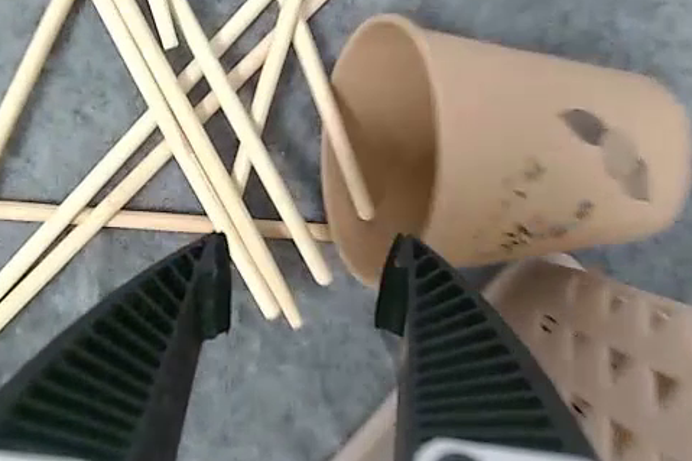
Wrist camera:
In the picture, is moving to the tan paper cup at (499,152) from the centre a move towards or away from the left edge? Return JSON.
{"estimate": "away from"}
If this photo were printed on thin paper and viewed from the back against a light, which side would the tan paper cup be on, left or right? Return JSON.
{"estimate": "left"}
